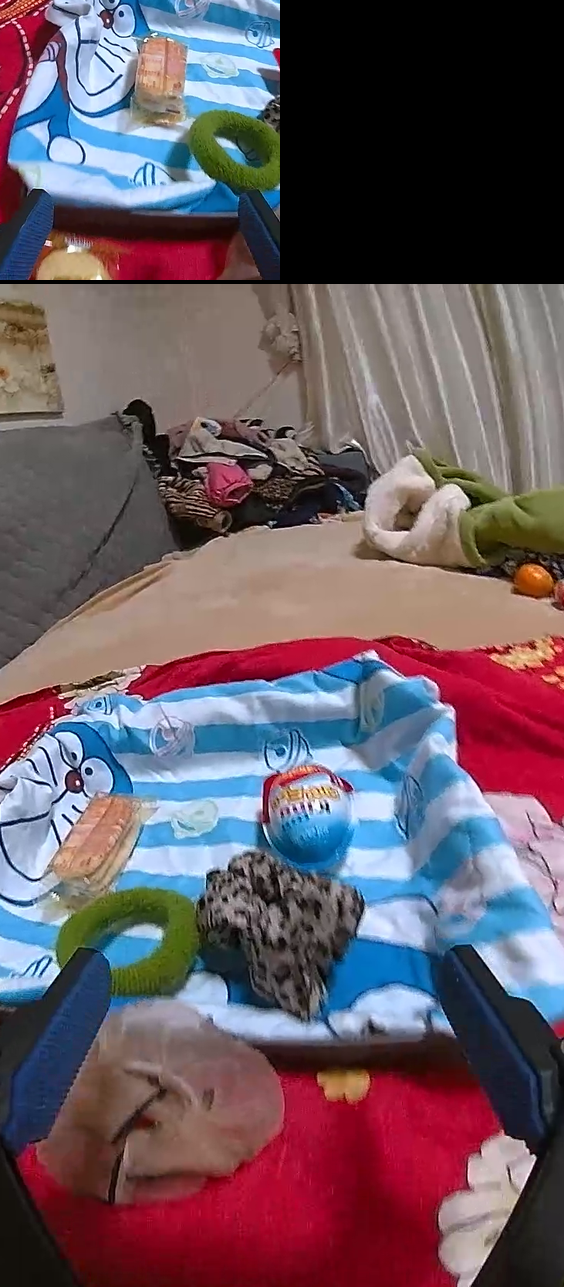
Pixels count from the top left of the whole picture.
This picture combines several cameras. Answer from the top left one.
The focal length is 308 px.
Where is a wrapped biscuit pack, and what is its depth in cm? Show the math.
Position in the image: (159, 80)
Edges: (134, 79), (184, 81)
Apparent size = sqrt((184 - 134)^2 + (81 - 79)^2) = 50 px
Actual size ≈ 3.8 cm
Depth = focal length * actual size / apparent size = 308 * 3.8 / 50 = 23.4 cm
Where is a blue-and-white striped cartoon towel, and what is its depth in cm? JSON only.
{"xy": [203, 11], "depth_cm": 30.9}
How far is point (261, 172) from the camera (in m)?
0.17
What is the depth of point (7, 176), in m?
0.18
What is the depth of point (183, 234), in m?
0.18
